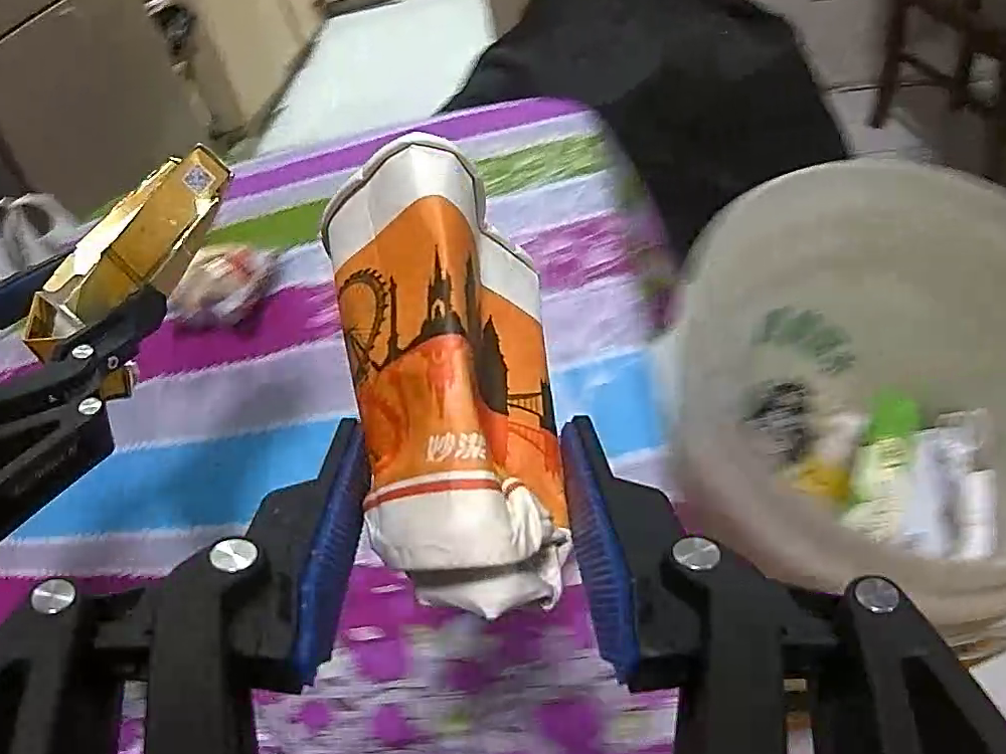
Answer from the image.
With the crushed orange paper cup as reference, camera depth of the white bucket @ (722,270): farther.
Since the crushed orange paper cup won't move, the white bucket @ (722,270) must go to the left in the image to meet it.
